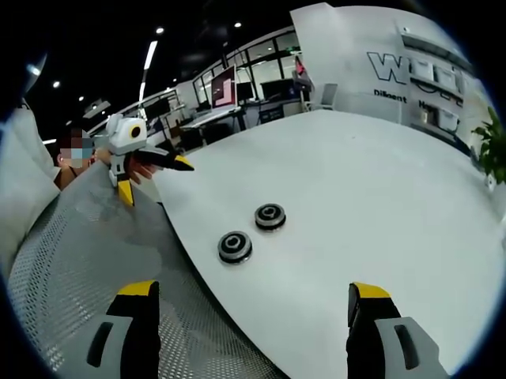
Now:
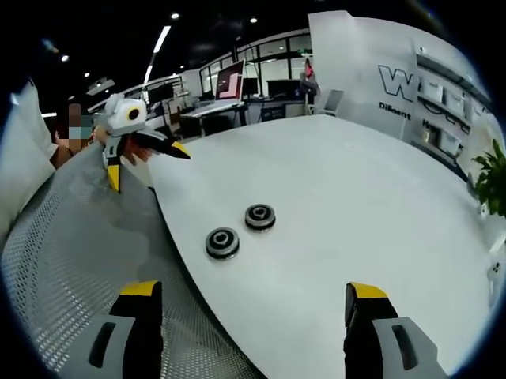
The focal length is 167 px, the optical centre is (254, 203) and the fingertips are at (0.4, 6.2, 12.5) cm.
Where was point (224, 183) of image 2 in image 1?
[231, 188]
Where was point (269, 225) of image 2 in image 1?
[279, 224]
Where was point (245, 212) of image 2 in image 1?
[254, 214]
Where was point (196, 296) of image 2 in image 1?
[213, 303]
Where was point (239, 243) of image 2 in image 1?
[251, 246]
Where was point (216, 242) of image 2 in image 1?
[228, 247]
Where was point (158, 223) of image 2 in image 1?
[169, 236]
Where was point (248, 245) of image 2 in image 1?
[260, 246]
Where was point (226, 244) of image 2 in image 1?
[238, 247]
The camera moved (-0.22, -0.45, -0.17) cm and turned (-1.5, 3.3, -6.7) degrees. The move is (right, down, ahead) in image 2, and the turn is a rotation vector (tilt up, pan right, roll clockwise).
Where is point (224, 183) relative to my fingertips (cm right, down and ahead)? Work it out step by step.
In image 1: (231, 188)
Lens distortion: small
With the camera's turn undone = (231, 188) rotated by (1.5, -3.3, 6.7) degrees = (223, 180)
Parallax in y = 180 - 183 = -3 px, too small to triangulate
Estimated depth ≈ 33.9 cm
Right of the camera = (x - centre x) * depth / focal length = (224 - 254) * 33.9 / 167 = -6.1 cm
Down from the camera = (y - centre y) * depth / focal length = (183 - 203) * 33.9 / 167 = -4.1 cm
Offset = (right, down, depth) - fingertips = (-6.1, -4.1, 33.9) - (0.4, 6.2, 12.5) = (-6.5, -10.3, 21.4) cm
Would the fingertips close on that exact spot? no
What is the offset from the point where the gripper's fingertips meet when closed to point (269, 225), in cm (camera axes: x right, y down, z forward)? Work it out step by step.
In image 1: (279, 224)
Lens distortion: small
With the camera's turn undone = (279, 224) rotated by (1.5, -3.3, 6.7) degrees = (267, 222)
Parallax in y = 222 - 225 = -3 px, too small to triangulate
Estimated depth ≈ 22.6 cm
Right of the camera = (x - centre x) * depth / focal length = (269 - 254) * 22.6 / 167 = 2.0 cm
Down from the camera = (y - centre y) * depth / focal length = (225 - 203) * 22.6 / 167 = 3.0 cm
Offset = (right, down, depth) - fingertips = (2.0, 3.0, 22.6) - (0.4, 6.2, 12.5) = (1.6, -3.2, 10.1) cm
Would the fingertips close on that exact spot? no
